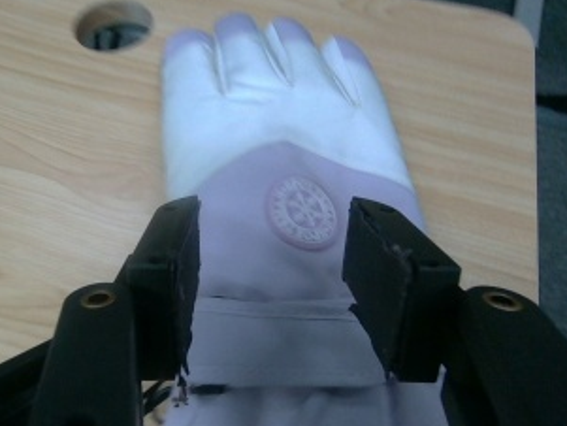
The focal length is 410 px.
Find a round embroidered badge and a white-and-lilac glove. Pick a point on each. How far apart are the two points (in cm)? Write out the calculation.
Round embroidered badge: at (302, 213), depth: about 14.8 cm
White-and-lilac glove: at (281, 144), depth: about 16.6 cm
Offset across the image: about 2.9 cm
Depth offset = 16.6 - 14.8 = 1.8 cm
Total distance = sqrt(offset across the image^2 + depth offset^2) = sqrt(2.9^2 + 1.8^2) = 3.4 cm
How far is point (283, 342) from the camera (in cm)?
11.1
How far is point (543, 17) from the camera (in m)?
1.153
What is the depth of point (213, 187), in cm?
15.8
